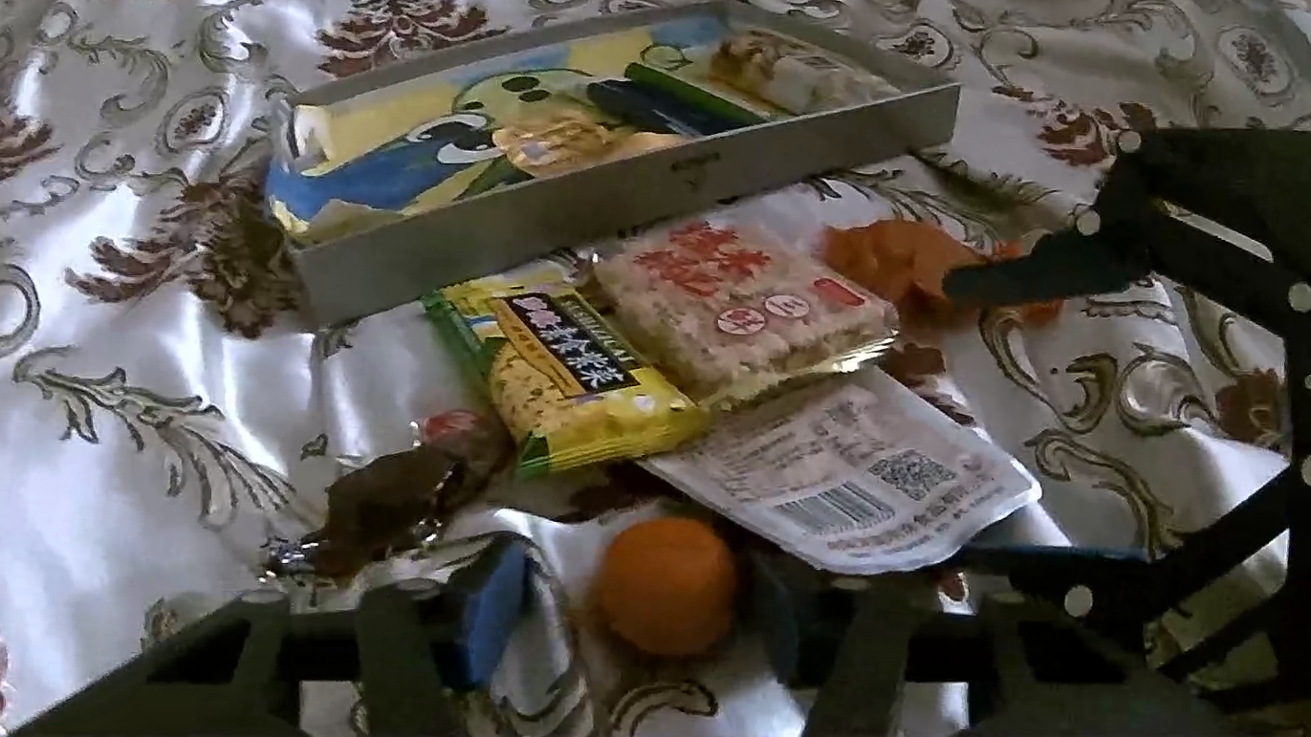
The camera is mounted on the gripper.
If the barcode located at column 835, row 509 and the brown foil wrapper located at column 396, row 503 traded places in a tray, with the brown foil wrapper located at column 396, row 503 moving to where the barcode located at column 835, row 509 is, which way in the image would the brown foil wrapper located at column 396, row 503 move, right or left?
right
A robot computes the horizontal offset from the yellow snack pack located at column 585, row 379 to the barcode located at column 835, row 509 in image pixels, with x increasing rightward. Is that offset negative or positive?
positive
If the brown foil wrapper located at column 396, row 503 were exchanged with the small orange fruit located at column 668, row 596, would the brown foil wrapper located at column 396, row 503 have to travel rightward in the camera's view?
yes
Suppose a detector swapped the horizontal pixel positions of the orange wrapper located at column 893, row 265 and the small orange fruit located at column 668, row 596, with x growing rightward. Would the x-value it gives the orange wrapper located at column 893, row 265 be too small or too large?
too small
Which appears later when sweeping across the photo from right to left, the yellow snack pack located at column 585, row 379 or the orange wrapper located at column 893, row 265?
the yellow snack pack
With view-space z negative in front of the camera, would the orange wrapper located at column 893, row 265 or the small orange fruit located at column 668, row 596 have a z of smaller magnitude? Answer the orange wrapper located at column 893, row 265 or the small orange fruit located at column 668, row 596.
the small orange fruit
